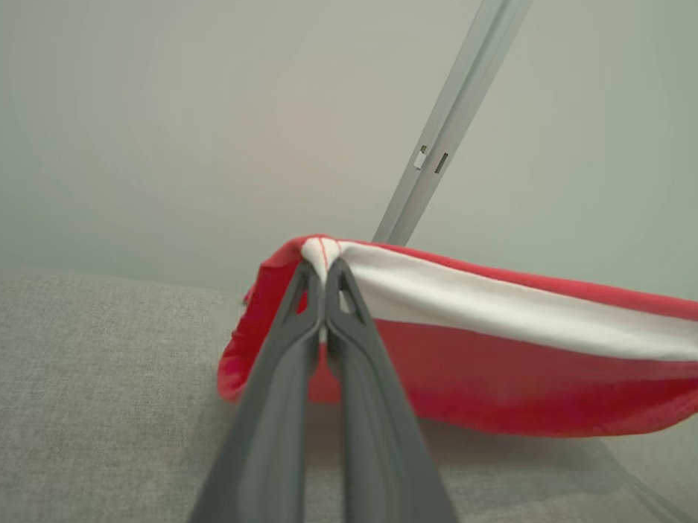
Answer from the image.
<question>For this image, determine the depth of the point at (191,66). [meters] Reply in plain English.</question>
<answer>Relative to the camera, the point at (191,66) sits at a depth of 0.426 meters.</answer>
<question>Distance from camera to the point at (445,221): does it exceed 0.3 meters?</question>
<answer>yep</answer>
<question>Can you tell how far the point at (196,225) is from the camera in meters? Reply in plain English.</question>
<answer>The point at (196,225) has a depth from the camera of 0.536 meters.</answer>
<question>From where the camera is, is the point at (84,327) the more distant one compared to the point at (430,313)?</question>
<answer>yep</answer>
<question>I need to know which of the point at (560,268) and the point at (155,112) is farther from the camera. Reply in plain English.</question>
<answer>Looking at the point at (560,268) and the point at (155,112), the one further back is the point at (560,268).</answer>
